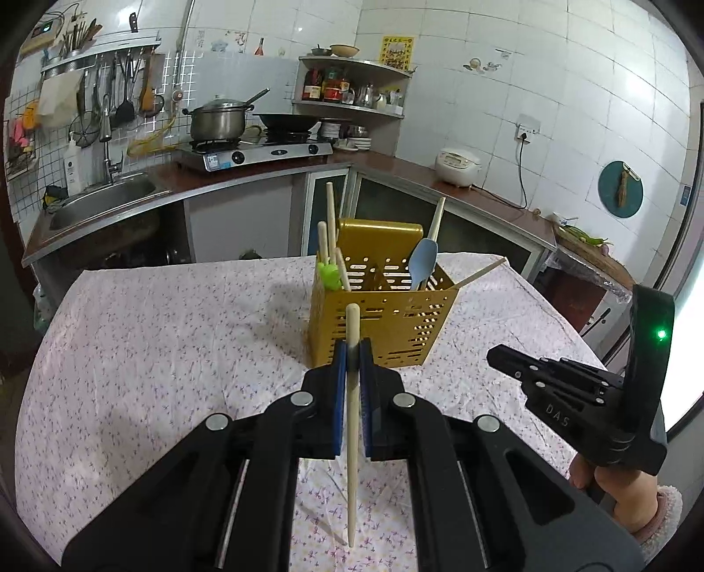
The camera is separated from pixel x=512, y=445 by 2.1 inches.
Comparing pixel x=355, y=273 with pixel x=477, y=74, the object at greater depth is pixel x=477, y=74.
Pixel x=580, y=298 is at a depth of 40.7 inches.
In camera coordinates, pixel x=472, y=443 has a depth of 2.5 inches.
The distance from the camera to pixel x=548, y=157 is 46.7 inches.
